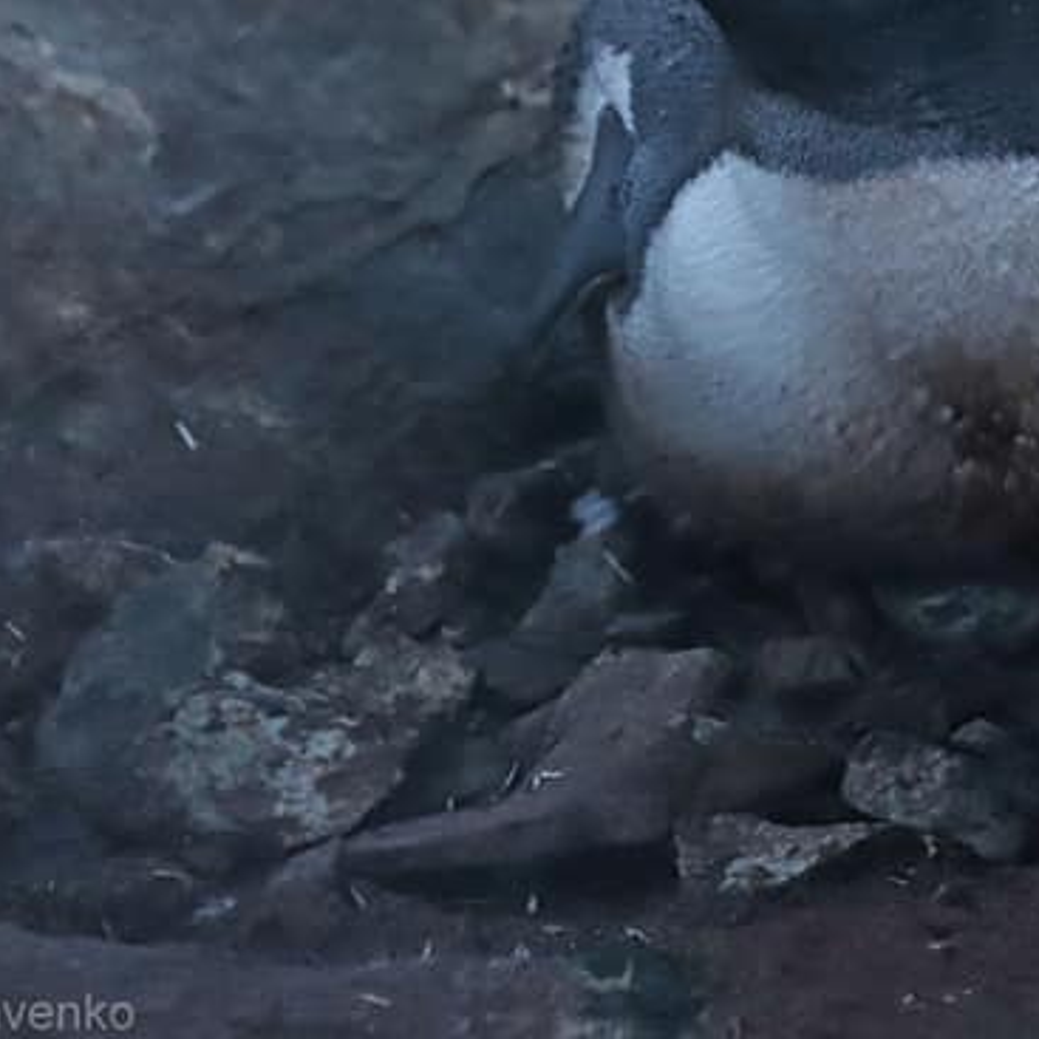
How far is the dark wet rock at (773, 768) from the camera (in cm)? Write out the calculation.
Edge pixels: (694, 762), (842, 759)
Actual span ≈ 3.7 cm
Apparent span = sqrt((842 - 694)^2 + (762 - 759)^2) = 148 px
Focal length ≈ 36550 px
Distance from the camera = focal length * actual span / apparent span = 36550 * 3.7 / 148 = 913.8 cm
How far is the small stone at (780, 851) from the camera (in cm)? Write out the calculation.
Edge pixels: (674, 836), (880, 836)
Actual span ≈ 5.2 cm
Apparent span = 880 - 674 = 206 px
Distance from the camera = focal length * actual span / apparent span = 36550 * 5.2 / 206 = 922.6 cm
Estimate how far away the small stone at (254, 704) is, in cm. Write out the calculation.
Edge pixels: (77, 646), (396, 791)
Actual span ≈ 8.8 cm
Apparent span = sqrt((396 - 77)^2 + (791 - 646)^2) = 350 px
Distance from the camera = focal length * actual span / apparent span = 36550 * 8.8 / 350 = 919.0 cm
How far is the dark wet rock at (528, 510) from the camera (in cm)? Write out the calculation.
Edge pixels: (462, 526), (594, 481)
Actual span ≈ 3.5 cm
Apparent span = sqrt((594 - 462)^2 + (526 - 481)^2) = 139 px
Distance from the camera = focal length * actual span / apparent span = 36550 * 3.5 / 139 = 920.3 cm
